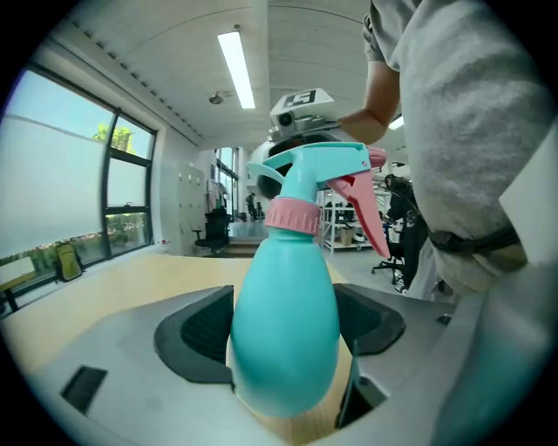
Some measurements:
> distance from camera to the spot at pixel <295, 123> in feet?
0.5
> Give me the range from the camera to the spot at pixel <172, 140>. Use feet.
6.6
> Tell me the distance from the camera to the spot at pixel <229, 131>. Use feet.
9.2
